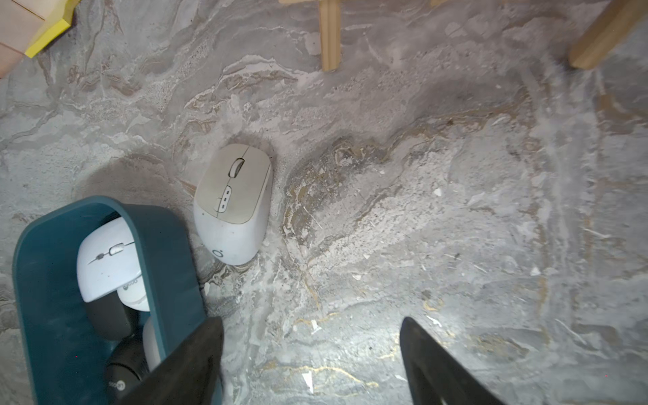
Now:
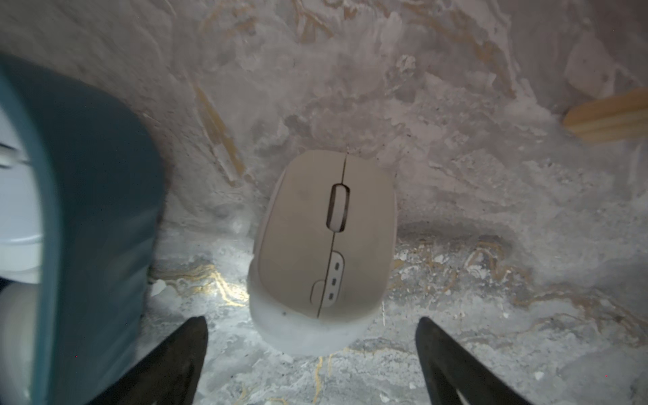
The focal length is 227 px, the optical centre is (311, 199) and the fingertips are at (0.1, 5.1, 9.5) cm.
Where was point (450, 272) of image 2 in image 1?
[332, 173]
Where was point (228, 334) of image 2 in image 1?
[249, 293]
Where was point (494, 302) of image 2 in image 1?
[368, 170]
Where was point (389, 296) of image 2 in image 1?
[312, 209]
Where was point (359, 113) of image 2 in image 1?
[242, 139]
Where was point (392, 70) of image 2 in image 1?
[243, 113]
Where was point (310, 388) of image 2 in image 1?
[311, 300]
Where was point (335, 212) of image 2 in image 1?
[232, 170]
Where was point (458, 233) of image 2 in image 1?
[320, 151]
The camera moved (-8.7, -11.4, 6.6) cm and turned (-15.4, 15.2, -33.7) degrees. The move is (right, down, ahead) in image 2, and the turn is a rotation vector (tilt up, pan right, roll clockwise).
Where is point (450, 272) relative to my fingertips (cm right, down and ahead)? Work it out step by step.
In image 1: (332, 173)
Lens distortion: small
Corrected for the turn = (332, 173) rotated by (15.4, -15.2, 33.7) degrees = (304, 111)
Parallax in y = 111 - 272 = -161 px
Pixels from centre = 111 - 199 = -88 px
Depth = (focal length * move down - pixels from centre * move ahead) / parallax = (227 * (-11.4) - (-88) * 6.6) / (-161) = (-2587.8 - (-580.8)) / (-161) = -2007 / (-161) = 12.5 cm
Right of the camera ≈ 7.7 cm
Down from the camera ≈ 3.7 cm
From the fingertips = (right, down, depth) - fingertips = (7.7, 3.7, 12.5) - (0.1, 5.1, 9.5) = (7.6, -1.4, 3.0) cm
Between the fingers? no
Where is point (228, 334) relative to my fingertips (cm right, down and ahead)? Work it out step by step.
In image 1: (249, 293)
Lens distortion: small
Corrected for the turn = (249, 293) rotated by (15.4, -15.2, 33.7) degrees = (156, 167)
Parallax in y = 167 - 334 = -167 px
Pixels from centre = 167 - 199 = -32 px
Depth = (focal length * move down - pixels from centre * move ahead) / parallax = (227 * (-11.4) - (-32) * 6.6) / (-167) = (-2587.8 - (-211.2)) / (-167) = -2376.6 / (-167) = 14.2 cm
Right of the camera ≈ -5.3 cm
Down from the camera ≈ 7.8 cm
From the fingertips = (right, down, depth) - fingertips = (-5.3, 7.8, 14.2) - (0.1, 5.1, 9.5) = (-5.4, 2.7, 4.7) cm
Between the fingers? no
